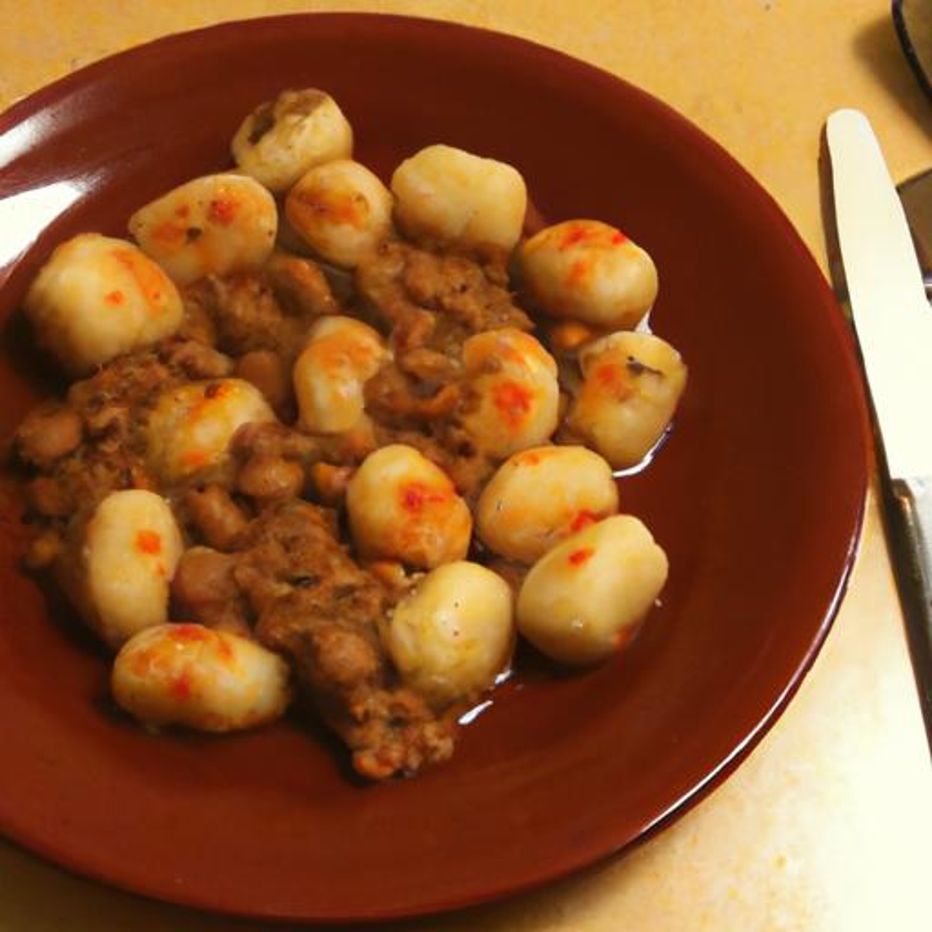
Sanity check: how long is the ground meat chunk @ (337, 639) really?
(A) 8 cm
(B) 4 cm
(A) 8 cm
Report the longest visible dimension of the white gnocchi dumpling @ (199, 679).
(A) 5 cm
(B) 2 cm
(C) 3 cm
(A) 5 cm
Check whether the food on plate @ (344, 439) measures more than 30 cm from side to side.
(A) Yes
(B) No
(B) No
